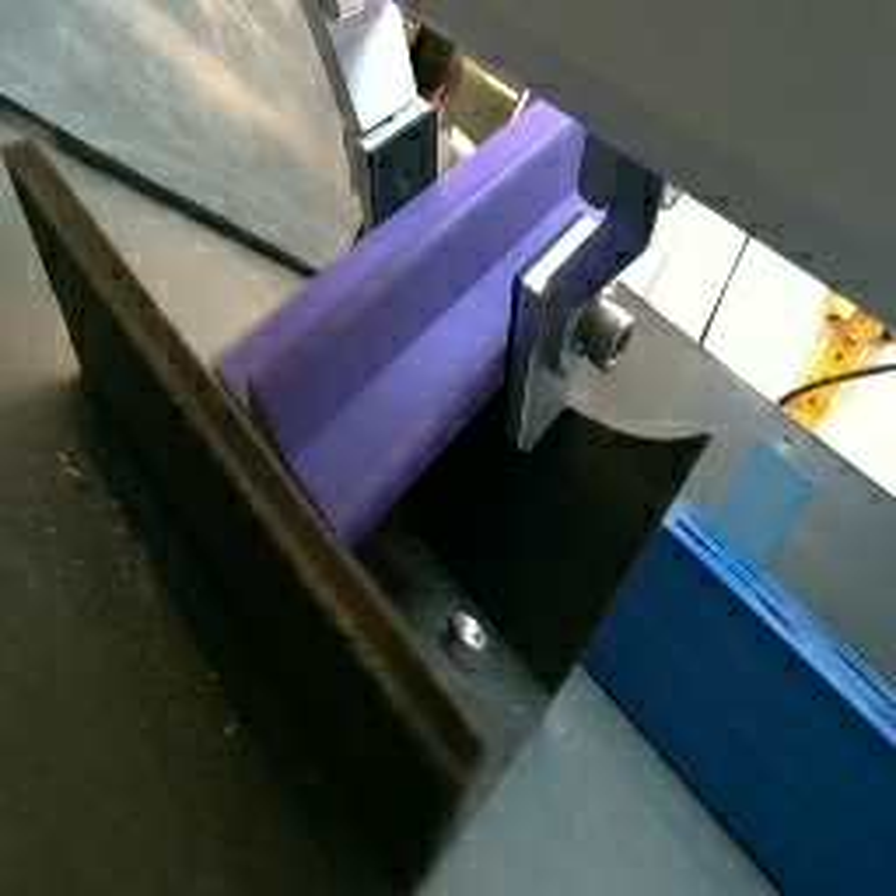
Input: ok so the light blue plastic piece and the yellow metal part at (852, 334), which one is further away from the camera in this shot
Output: The yellow metal part.
